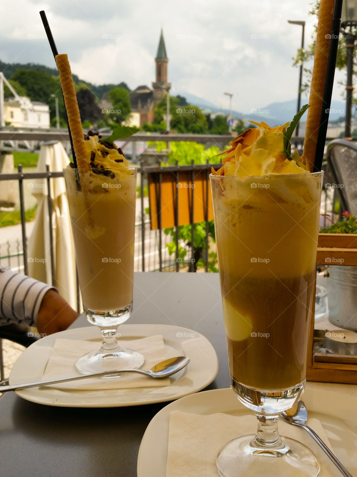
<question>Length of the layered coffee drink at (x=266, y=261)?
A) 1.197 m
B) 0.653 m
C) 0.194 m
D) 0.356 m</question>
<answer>C</answer>
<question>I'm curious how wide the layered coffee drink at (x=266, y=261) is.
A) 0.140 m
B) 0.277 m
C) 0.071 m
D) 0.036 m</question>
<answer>C</answer>
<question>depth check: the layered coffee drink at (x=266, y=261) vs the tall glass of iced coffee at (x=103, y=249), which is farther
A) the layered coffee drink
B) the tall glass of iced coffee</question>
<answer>B</answer>
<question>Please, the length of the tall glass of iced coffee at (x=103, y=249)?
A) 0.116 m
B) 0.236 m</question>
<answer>B</answer>
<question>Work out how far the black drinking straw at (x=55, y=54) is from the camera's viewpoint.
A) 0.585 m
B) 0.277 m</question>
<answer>A</answer>
